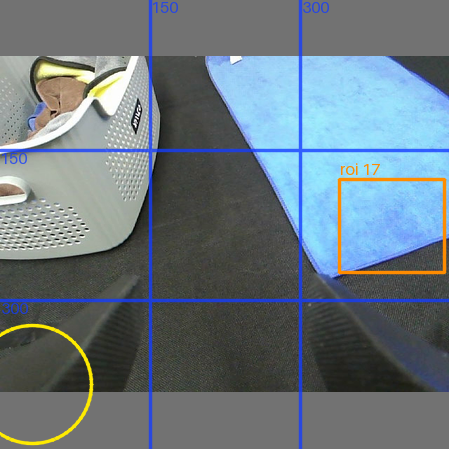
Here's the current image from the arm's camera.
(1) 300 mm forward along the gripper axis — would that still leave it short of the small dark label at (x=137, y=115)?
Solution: yes
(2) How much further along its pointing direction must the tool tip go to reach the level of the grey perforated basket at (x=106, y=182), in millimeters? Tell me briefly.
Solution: Around 270 mm forward.
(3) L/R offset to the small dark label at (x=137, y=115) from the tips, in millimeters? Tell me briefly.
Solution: It comes to 112 mm left.
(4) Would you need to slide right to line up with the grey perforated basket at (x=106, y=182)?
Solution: no
